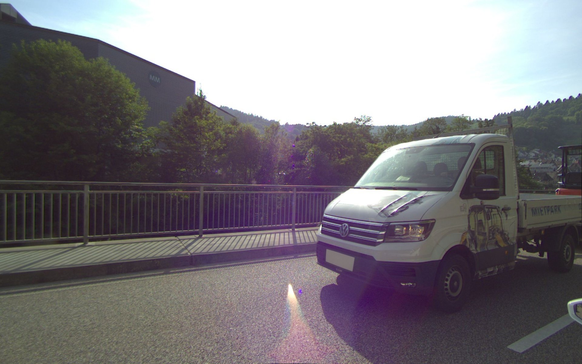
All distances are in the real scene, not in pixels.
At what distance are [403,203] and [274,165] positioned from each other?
27185 mm

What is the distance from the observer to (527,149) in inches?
192

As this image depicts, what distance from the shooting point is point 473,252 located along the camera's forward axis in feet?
12.8

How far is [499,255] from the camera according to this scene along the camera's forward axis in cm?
431

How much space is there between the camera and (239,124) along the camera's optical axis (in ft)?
108

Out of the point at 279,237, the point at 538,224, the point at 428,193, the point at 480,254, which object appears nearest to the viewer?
the point at 480,254

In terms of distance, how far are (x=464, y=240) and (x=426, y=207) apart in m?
0.60

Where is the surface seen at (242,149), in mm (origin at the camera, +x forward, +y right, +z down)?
(30097, -5151, -3305)

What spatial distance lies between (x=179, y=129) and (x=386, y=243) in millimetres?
27920

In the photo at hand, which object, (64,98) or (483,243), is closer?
(483,243)

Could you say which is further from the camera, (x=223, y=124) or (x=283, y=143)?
(x=283, y=143)

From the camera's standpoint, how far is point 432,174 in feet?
20.8

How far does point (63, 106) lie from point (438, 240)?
30.2 metres

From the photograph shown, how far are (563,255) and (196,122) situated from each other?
94.7ft

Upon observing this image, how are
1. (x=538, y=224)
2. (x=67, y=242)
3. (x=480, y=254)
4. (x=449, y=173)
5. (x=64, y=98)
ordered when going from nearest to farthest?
(x=480, y=254)
(x=538, y=224)
(x=449, y=173)
(x=67, y=242)
(x=64, y=98)

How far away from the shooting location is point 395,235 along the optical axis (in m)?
4.30

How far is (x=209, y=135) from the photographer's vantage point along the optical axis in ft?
98.3

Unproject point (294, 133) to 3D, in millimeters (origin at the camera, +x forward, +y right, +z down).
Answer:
(48274, 215, -7790)

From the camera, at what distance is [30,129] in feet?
69.3

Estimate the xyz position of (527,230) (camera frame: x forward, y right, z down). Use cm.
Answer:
(470, 368, 71)

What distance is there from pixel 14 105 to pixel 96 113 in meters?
7.57

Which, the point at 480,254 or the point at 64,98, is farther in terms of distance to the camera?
the point at 64,98

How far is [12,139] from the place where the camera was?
2034 centimetres
